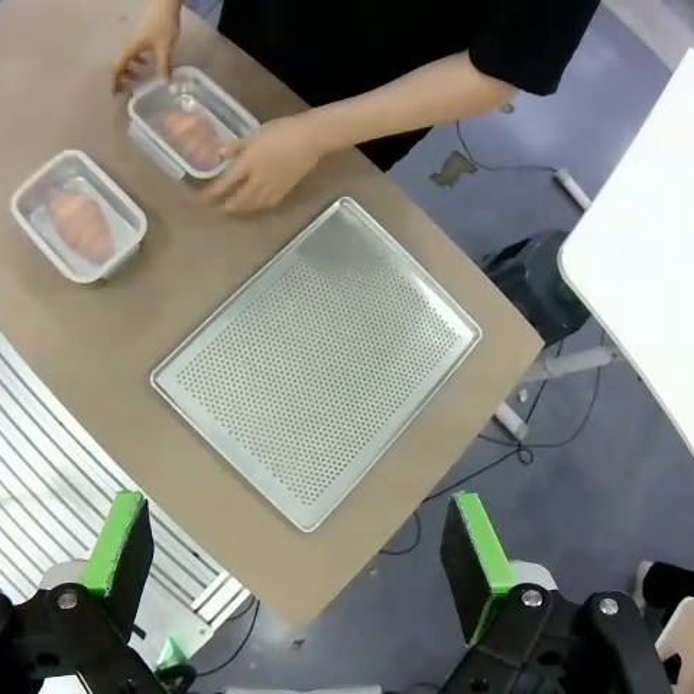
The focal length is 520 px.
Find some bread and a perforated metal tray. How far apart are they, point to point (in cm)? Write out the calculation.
Bread: at (78, 217), depth: about 67.6 cm
Perforated metal tray: at (305, 375), depth: about 73.2 cm
Gap across the image: about 38.8 cm
Depth gap = 73.2 - 67.6 = 5.6 cm
Straight-line distance = sqrt(gap across the image^2 + depth gap^2) = sqrt(38.8^2 + 5.6^2) = 39.2 cm
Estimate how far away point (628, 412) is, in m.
1.792
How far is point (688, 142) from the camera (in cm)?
97.8
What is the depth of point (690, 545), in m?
1.757
